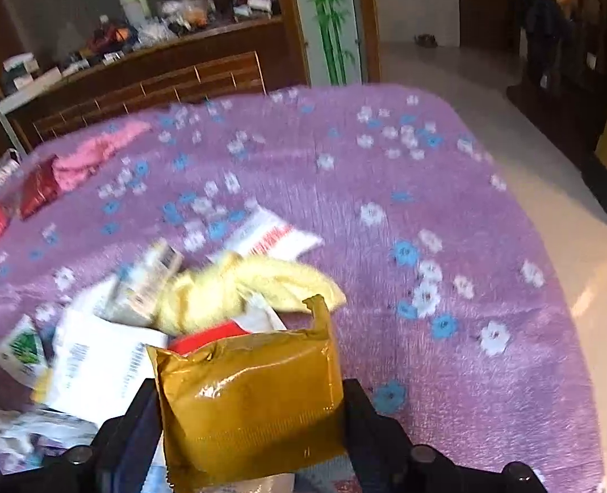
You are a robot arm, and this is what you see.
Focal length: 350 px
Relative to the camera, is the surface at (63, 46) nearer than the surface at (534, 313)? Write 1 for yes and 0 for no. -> 0
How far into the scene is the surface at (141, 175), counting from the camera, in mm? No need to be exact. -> 439 millimetres.
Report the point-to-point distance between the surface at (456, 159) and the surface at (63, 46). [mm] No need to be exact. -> 1518 millimetres.
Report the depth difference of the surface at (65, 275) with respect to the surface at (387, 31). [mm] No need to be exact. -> -3252 millimetres.
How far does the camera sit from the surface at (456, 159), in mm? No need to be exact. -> 384 millimetres.
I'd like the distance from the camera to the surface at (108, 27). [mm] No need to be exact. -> 941 millimetres.
